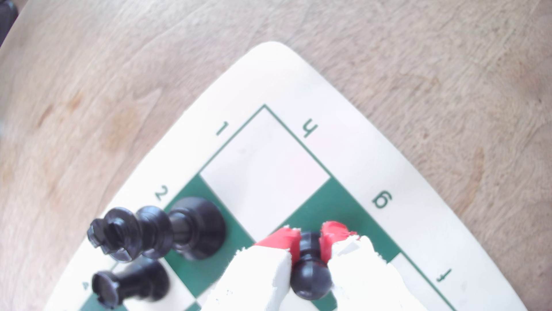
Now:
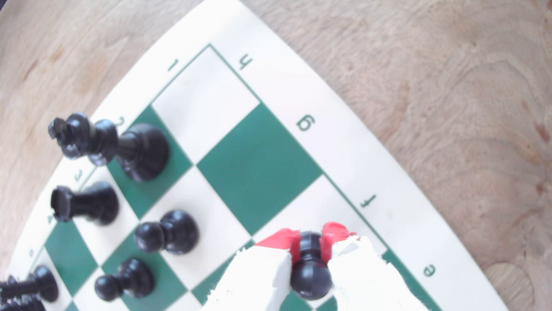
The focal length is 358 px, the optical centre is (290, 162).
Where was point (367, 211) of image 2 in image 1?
[443, 285]
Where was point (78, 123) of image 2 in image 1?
[122, 221]
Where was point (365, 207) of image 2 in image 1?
[440, 282]
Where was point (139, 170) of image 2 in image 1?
[194, 252]
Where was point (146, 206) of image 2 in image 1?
[203, 285]
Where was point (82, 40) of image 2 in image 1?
[105, 87]
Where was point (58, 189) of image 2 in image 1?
[100, 274]
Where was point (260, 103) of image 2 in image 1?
[331, 177]
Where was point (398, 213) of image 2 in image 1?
[469, 284]
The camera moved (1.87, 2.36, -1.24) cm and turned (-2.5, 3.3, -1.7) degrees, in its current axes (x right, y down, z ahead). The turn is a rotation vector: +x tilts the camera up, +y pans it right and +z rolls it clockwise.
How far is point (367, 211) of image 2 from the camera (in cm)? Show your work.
Match in image 1: (443, 285)
Lens distortion: too large to triangulate
Depth by eye ≈ 12.9 cm
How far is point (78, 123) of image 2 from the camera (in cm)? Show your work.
Match in image 1: (122, 221)
Lens distortion: too large to triangulate
Depth by eye ≈ 9.6 cm
